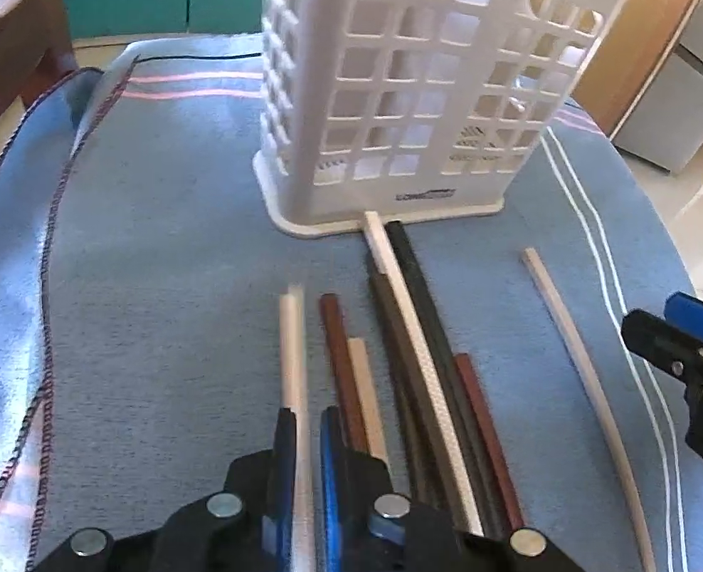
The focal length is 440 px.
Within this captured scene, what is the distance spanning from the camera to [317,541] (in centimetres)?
12.6

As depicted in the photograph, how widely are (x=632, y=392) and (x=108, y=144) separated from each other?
29.1 centimetres

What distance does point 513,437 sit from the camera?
16.1cm

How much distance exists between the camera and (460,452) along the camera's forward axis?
15.2 centimetres

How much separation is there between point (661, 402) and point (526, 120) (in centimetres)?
16.0

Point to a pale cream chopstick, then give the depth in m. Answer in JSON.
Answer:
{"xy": [292, 346], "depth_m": 0.159}

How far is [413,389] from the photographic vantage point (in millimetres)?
163

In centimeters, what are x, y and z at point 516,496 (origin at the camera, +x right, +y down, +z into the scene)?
(6.6, 7.9, 14.7)

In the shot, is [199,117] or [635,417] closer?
[635,417]

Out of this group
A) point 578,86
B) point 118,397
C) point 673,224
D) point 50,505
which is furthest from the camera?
point 673,224

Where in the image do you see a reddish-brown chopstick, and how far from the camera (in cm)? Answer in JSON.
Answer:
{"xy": [341, 353], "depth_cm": 16.2}

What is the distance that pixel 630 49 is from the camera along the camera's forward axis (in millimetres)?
619

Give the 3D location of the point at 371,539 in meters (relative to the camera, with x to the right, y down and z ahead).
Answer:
(0.005, 0.046, 0.071)

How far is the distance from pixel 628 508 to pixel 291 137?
21.5 centimetres

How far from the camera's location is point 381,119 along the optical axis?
153mm

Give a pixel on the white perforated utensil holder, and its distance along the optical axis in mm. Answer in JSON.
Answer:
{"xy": [418, 90], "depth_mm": 146}

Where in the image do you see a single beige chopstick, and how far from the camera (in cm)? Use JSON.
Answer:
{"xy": [582, 367], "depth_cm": 18.4}

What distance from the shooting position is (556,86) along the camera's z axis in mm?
163

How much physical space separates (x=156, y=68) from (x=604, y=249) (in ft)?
0.963

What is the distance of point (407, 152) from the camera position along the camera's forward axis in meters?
0.173

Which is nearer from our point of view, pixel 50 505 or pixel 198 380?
pixel 50 505
